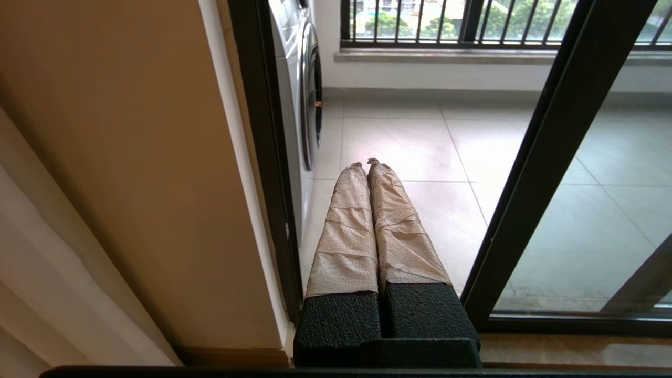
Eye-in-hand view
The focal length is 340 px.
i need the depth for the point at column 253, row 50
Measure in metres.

Roughly 0.493 m from the viewpoint.

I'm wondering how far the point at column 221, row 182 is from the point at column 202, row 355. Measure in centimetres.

Close to 69.3 cm.

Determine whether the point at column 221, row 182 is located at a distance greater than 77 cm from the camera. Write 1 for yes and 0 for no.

0

